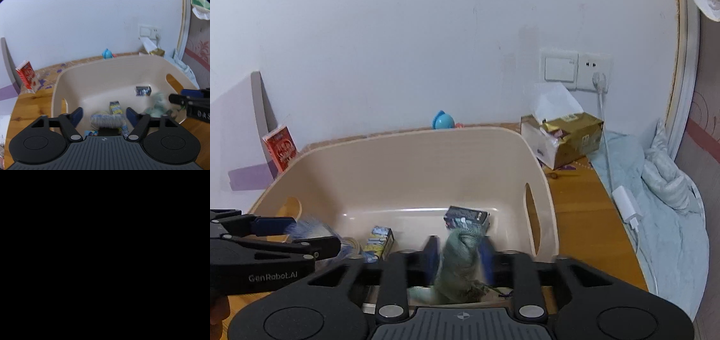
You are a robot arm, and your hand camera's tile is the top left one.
**Which is closer to where the photo was taken from, the red carton @ [27, 77] or the yellow-blue box @ [115, 108]?**
yellow-blue box

**Work out how far the yellow-blue box @ [115, 108] is from the beige plastic bin @ [92, 73]. I need it in inches.**
4.3

**I'd like to know which is nearer the camera: pixel [130, 58] or pixel [26, 45].**
pixel [130, 58]

**What is the depth value of pixel [108, 24] in inches?**
16.5

**What's the depth to the dark small box @ [143, 91] in inches?**
11.1

